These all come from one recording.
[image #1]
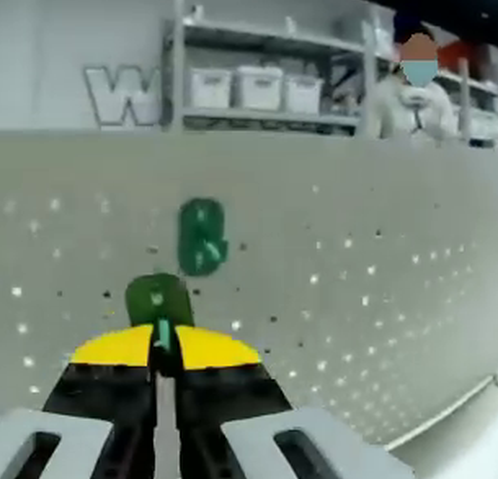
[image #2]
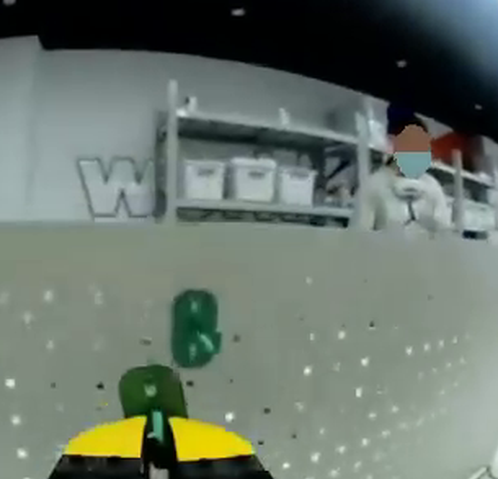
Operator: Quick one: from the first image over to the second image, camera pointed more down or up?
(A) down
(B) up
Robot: B
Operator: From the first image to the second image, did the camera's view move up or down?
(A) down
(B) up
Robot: B
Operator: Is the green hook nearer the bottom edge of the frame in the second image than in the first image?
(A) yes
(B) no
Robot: A
